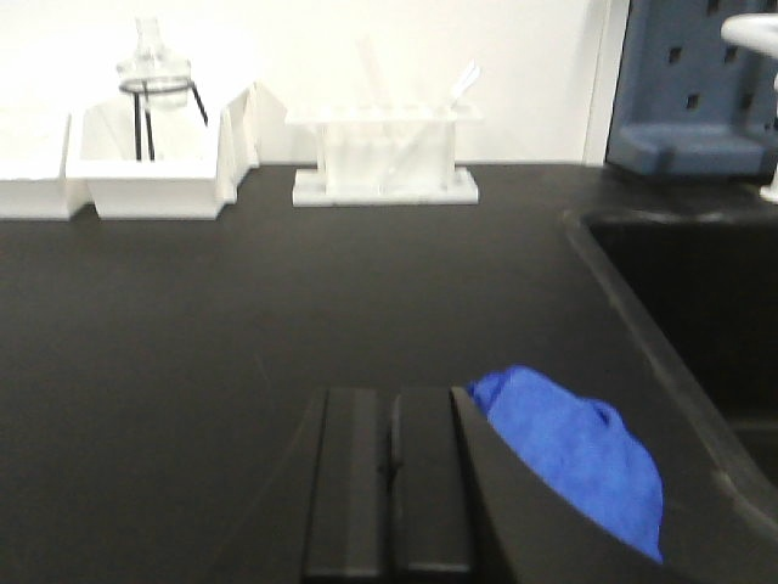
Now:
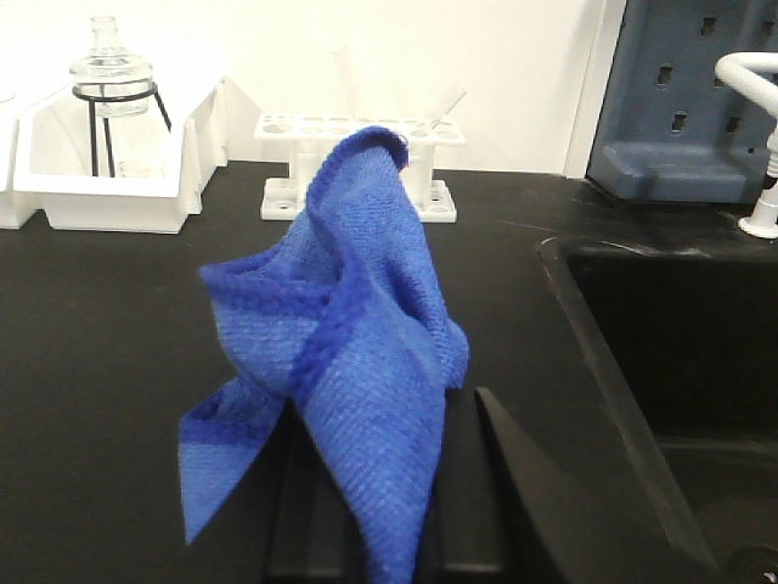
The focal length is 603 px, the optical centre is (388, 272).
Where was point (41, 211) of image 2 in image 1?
[91, 204]
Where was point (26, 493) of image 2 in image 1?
[83, 414]
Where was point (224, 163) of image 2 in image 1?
[256, 164]
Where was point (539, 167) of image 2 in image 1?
[558, 155]
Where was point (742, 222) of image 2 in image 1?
[762, 190]
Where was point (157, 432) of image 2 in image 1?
[202, 366]
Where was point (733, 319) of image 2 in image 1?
[761, 285]
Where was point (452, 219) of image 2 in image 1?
[475, 200]
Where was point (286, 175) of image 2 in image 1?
[315, 167]
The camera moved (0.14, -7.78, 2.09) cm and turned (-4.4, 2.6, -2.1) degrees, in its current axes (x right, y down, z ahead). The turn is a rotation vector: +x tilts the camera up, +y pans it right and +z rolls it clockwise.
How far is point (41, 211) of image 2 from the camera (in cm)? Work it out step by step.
In image 1: (91, 204)
Lens distortion: small
Corrected for the turn = (91, 204) rotated by (4.4, -2.6, 2.1) degrees = (56, 143)
Parallax in y = 143 − 211 = -68 px
Pixels from centre = 143 − 272 = -129 px
Depth = (focal length × move down − pixels from centre × move ahead) ÷ parallax = (603 × (-7.78) − (-129) × 2.09) ÷ (-68) = (-4691.34 − (-269.61)) ÷ (-68) = -4421.73 ÷ (-68) = 65.0 cm
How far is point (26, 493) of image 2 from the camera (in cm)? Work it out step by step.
In image 1: (83, 414)
Lens distortion: small
Corrected for the turn = (83, 414) rotated by (4.4, -2.6, 2.1) degrees = (48, 357)
Parallax in y = 357 − 493 = -136 px
Pixels from centre = 357 − 272 = 85 px
Depth = (focal length × move down − pixels from centre × move ahead) ÷ parallax = (603 × (-7.78) − 85 × 2.09) ÷ (-136) = (-4691.34 − 177.65) ÷ (-136) = -4868.99 ÷ (-136) = 35.8 cm
